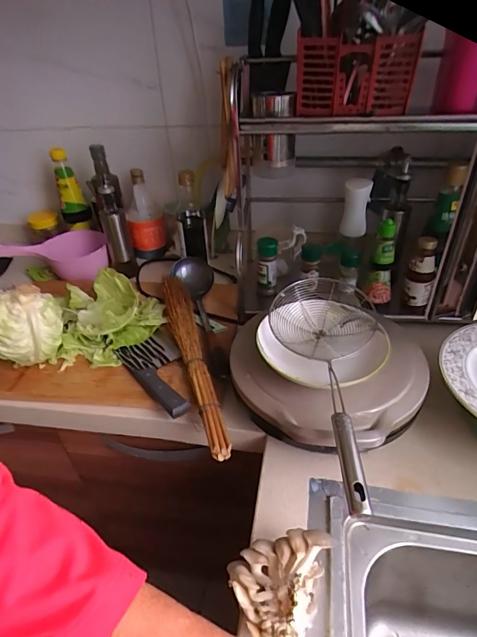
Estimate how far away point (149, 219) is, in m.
0.968
